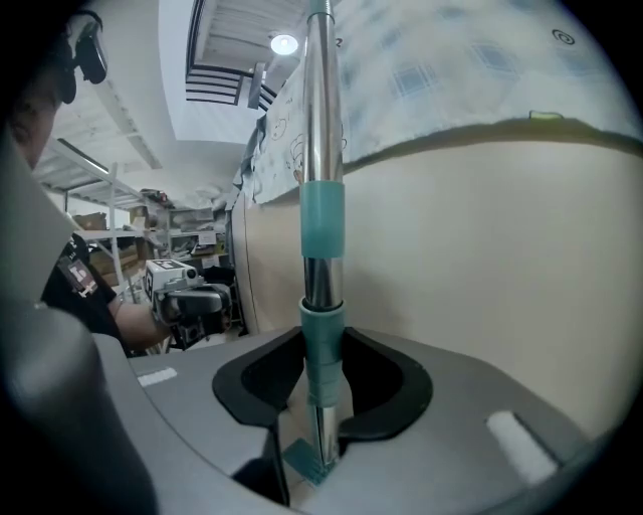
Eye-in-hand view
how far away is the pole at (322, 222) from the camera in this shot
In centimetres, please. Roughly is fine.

Estimated at 9 cm.

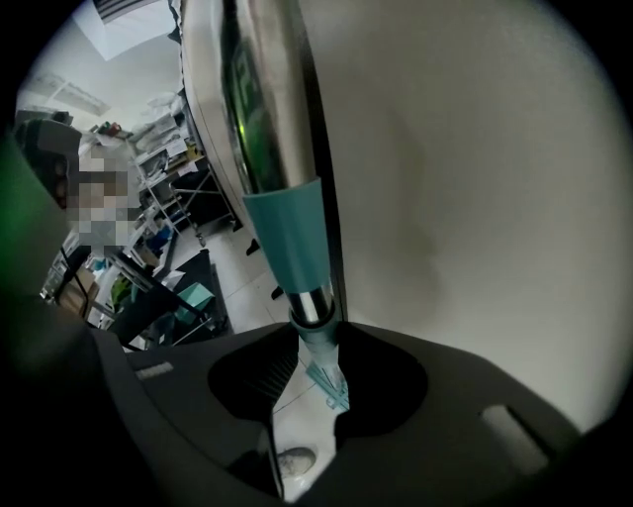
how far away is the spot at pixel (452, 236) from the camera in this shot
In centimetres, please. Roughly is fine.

Estimated at 6 cm.

